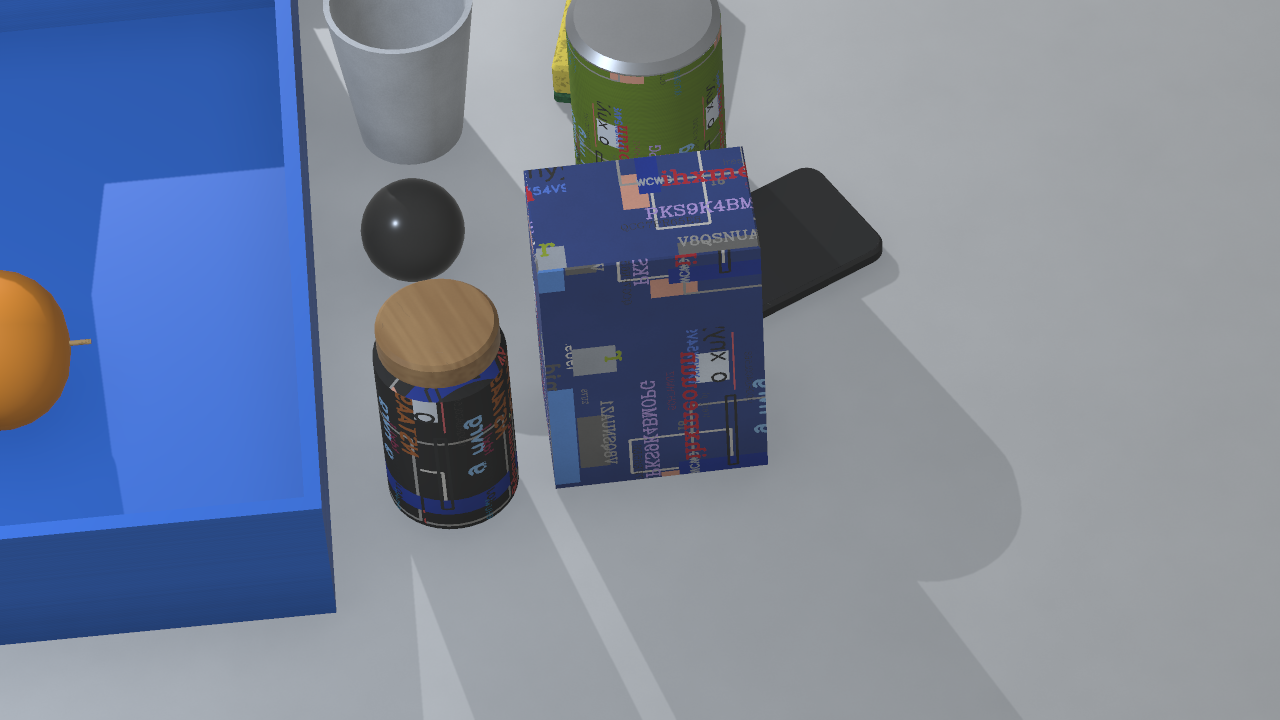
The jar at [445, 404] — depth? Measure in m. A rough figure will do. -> About 2.2m from the camera.
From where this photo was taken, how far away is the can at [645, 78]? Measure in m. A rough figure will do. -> Estimated at 2.3m.
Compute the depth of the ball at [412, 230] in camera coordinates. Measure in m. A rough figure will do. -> Roughly 2.4m from the viewpoint.
